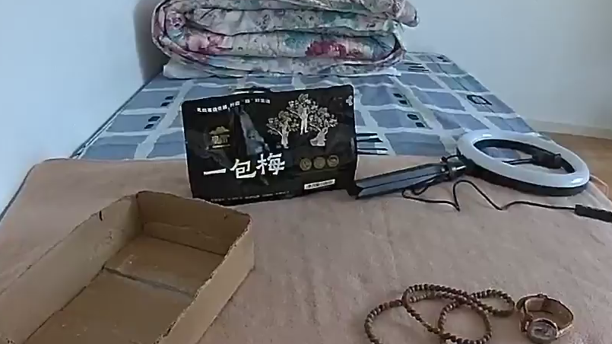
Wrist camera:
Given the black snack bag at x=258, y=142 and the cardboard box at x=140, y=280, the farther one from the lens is the black snack bag.
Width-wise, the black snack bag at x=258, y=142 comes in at fifteen centimetres.
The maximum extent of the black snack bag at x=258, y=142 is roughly twenty-three centimetres.
